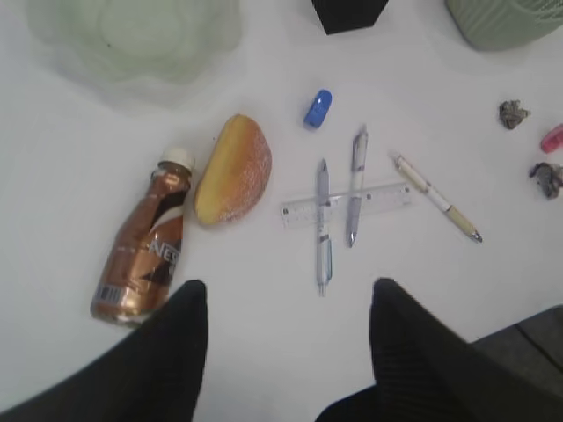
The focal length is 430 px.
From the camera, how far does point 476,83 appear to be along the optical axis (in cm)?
58.8

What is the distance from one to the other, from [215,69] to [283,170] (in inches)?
5.53

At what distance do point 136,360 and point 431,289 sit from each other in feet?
1.485

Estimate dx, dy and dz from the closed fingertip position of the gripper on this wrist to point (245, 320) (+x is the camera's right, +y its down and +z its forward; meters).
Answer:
(-0.038, 0.088, 0.302)

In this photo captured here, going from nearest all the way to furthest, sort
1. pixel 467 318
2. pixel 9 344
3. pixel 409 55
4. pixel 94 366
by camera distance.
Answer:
pixel 94 366
pixel 9 344
pixel 467 318
pixel 409 55

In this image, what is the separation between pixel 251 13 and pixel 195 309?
49.7 cm

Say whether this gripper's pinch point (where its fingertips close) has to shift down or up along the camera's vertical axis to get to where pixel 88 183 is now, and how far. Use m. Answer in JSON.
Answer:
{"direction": "up", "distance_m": 0.045}

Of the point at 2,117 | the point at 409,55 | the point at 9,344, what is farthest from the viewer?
the point at 409,55

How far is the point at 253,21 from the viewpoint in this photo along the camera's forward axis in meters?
0.529

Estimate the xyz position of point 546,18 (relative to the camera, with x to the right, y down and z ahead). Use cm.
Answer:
(32.0, -21.7, 52.8)

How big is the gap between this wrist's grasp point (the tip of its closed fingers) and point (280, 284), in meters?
0.325

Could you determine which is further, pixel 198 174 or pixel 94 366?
pixel 198 174

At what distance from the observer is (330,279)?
0.454 meters

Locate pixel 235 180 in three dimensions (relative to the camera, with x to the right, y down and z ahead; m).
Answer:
(-0.044, -0.016, 0.401)

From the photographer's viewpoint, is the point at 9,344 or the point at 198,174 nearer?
the point at 9,344

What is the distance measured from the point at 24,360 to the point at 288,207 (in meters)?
0.273

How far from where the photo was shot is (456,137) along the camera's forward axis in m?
0.552

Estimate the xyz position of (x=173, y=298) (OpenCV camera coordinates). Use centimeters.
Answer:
(-2.6, 2.4, 10.5)

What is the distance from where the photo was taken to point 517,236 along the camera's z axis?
0.532m

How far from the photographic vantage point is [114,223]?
0.418 metres

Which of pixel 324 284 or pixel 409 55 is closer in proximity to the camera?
pixel 324 284

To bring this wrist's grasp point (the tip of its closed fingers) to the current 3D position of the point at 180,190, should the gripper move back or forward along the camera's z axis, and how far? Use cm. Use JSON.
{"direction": "forward", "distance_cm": 28.3}

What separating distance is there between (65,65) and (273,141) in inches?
9.03

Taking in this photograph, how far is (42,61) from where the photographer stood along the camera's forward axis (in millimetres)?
449

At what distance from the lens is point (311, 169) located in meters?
0.488

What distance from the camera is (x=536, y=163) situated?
1.880 feet

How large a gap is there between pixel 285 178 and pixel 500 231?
0.896 feet
